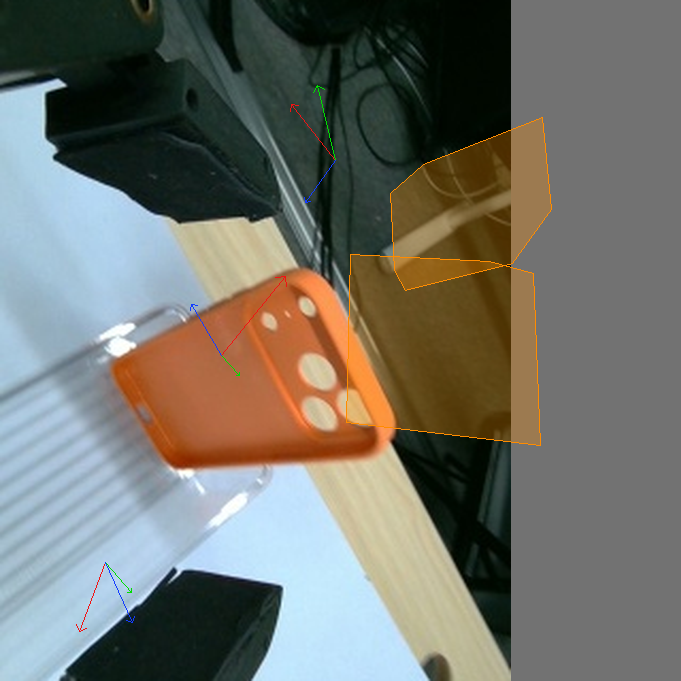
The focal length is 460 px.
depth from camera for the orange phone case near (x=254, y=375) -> 7.8 in
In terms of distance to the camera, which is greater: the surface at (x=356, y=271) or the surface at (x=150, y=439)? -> the surface at (x=356, y=271)
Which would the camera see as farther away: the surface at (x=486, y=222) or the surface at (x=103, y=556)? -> the surface at (x=486, y=222)
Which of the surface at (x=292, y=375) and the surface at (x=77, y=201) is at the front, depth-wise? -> the surface at (x=292, y=375)
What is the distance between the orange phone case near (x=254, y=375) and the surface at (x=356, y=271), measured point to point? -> 45.0 in
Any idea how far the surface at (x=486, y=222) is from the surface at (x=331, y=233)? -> 29.7 in
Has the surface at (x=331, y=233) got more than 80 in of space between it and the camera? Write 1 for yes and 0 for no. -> 0
